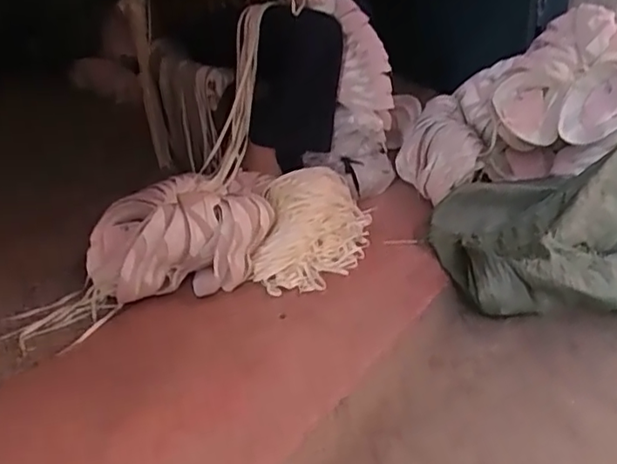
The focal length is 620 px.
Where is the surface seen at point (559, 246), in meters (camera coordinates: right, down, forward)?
(0.490, 0.028, 1.206)

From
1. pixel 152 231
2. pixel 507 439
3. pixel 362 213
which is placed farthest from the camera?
pixel 362 213

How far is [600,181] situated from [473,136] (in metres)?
0.384

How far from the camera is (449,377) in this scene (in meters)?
1.089

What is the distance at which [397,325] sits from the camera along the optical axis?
4.035 feet

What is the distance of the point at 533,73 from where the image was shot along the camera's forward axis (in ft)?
5.282

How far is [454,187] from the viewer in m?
1.526

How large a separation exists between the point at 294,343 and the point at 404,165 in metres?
0.769

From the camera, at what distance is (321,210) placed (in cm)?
145.9

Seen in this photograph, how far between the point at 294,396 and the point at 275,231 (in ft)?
1.362

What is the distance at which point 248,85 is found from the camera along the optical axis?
1528mm

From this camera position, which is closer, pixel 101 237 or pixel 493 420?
pixel 493 420

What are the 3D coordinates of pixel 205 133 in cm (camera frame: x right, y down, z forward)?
(-32.0, -30.3, 191.5)

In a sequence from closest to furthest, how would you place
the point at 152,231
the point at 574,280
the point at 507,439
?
1. the point at 507,439
2. the point at 574,280
3. the point at 152,231

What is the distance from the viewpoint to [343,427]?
1.004 meters

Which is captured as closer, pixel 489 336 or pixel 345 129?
pixel 489 336

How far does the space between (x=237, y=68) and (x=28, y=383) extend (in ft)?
2.736

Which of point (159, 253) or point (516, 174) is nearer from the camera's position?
point (159, 253)

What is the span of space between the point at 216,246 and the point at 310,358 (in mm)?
320

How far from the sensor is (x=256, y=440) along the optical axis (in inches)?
40.64

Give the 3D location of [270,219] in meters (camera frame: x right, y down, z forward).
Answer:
(-0.084, -0.028, 1.374)

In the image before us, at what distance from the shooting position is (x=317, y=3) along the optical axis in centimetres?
160.7

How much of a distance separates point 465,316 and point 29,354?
0.863m
